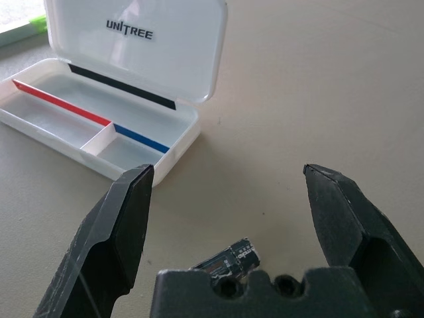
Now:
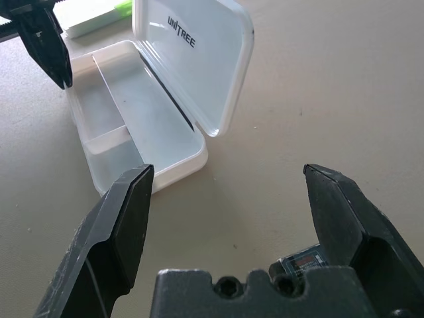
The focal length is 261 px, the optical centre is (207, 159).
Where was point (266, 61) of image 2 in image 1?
hidden
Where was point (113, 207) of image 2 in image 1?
on the gripper
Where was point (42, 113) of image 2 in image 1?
out of view
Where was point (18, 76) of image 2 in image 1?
out of view
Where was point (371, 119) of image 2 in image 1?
[283, 126]
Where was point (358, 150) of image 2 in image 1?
[271, 154]
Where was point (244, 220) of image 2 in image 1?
[162, 232]
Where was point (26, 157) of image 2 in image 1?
out of view
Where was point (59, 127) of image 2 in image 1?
out of view
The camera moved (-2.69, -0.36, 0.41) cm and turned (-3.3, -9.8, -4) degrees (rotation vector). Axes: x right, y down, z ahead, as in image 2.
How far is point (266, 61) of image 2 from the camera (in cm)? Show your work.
Same point in image 1: hidden, so can't triangulate
Depth ≈ 28.3 cm
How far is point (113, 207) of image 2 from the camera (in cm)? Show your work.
Same point in image 1: it moves with the camera, so can't triangulate
Depth ≈ 8.7 cm
